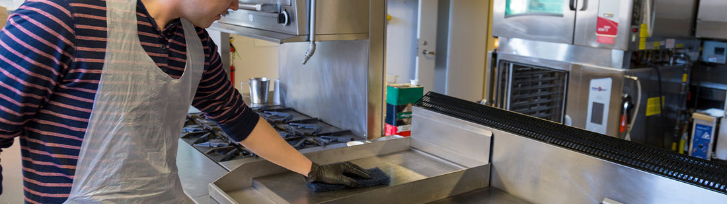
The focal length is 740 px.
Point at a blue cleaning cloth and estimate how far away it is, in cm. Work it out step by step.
Location: (361, 181)
Edge pixels: (308, 187), (390, 177)
Size in the image = sqrt((390 - 308)**2 + (187 - 177)**2) = 83 px
Real size ~ 22.6 cm
Distance = focal length * real size / size in the image = 740 * 22.6 / 83 = 201.5 cm
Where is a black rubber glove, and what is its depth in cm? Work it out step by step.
Location: (336, 173)
Edge pixels: (305, 176), (368, 173)
Size in the image = sqrt((368 - 305)**2 + (176 - 173)**2) = 63 px
Real size ~ 17.1 cm
Distance = focal length * real size / size in the image = 740 * 17.1 / 63 = 200.9 cm
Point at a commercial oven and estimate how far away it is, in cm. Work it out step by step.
Location: (587, 88)
Edge pixels: (488, 67), (681, 108)
Size in the image = sqrt((681 - 488)**2 + (108 - 67)**2) = 197 px
Real size ~ 98.8 cm
Distance = focal length * real size / size in the image = 740 * 98.8 / 197 = 371.1 cm
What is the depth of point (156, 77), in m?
1.650
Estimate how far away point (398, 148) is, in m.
2.388
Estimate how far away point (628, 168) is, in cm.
180.5
